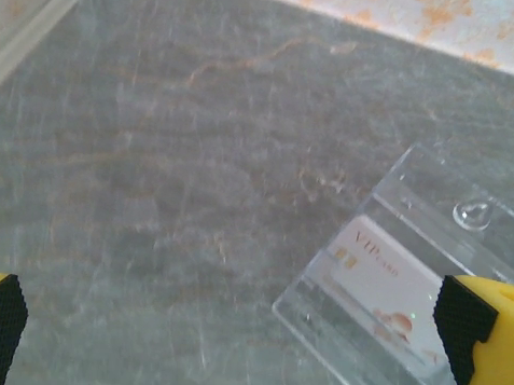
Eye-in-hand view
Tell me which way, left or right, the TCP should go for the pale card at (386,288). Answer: right
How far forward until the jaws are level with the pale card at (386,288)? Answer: 4.4 in
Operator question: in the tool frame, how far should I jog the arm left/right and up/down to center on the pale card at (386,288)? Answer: right 3.5 in, down 4.4 in
